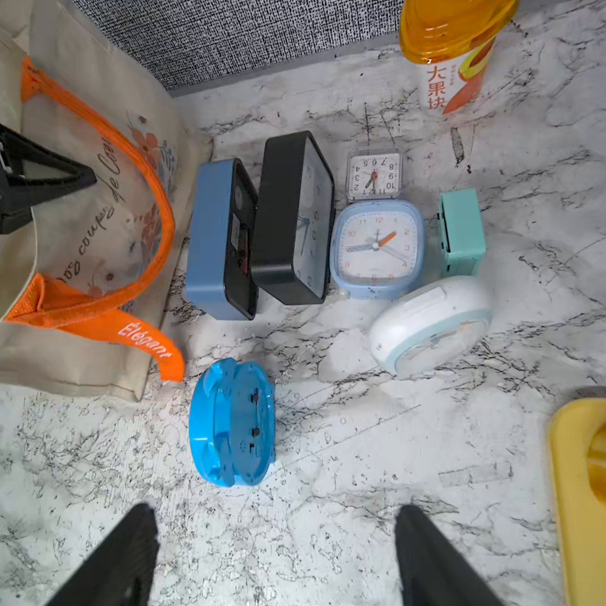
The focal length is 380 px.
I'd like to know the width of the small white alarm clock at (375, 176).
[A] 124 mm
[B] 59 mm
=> [B] 59 mm
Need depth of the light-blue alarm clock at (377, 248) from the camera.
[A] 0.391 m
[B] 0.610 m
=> [A] 0.391 m
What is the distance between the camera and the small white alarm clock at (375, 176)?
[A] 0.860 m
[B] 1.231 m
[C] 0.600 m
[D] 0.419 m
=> [D] 0.419 m
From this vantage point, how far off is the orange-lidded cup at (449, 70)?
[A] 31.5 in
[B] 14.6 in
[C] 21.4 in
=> [B] 14.6 in
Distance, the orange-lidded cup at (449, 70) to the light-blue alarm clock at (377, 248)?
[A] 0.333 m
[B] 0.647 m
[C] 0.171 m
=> [C] 0.171 m
